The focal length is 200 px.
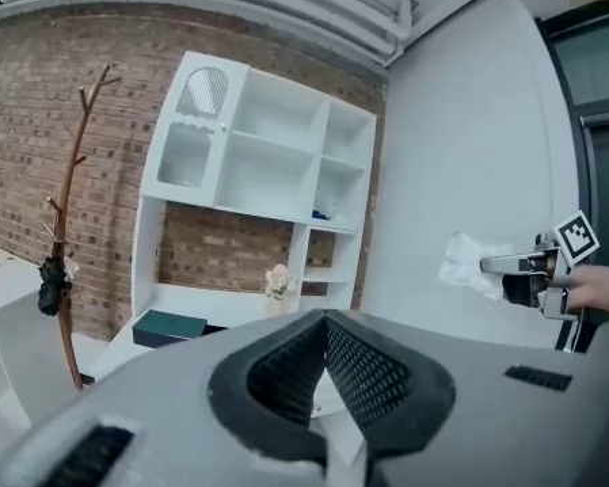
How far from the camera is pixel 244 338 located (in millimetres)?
85

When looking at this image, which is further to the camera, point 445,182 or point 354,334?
point 445,182

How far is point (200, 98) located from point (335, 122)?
74.3 cm

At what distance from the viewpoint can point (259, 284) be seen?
1.199m

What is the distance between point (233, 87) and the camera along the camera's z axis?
0.693 m

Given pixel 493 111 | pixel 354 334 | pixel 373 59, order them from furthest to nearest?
1. pixel 373 59
2. pixel 493 111
3. pixel 354 334

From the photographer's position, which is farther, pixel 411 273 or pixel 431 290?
pixel 411 273

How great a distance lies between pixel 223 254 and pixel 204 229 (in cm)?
16.7

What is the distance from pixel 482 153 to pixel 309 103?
903 mm

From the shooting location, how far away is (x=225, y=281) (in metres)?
1.133

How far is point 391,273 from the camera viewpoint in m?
1.225

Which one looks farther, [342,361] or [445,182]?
[445,182]

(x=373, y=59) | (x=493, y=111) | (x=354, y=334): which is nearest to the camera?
(x=354, y=334)

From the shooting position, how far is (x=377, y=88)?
1269 millimetres

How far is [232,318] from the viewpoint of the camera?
98.8 centimetres

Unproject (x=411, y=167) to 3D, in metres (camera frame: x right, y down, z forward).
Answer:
(0.662, -0.458, 1.103)

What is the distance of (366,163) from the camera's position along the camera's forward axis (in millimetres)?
978

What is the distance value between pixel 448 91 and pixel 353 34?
2.324ft

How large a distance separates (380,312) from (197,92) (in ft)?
5.093

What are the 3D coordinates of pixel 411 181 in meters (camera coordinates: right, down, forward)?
(0.649, -0.367, 1.100)

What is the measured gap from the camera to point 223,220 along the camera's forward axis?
3.534 ft

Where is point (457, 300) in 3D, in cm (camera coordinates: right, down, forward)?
(70.0, 28.9, 80.7)

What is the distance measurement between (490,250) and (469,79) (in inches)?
44.11
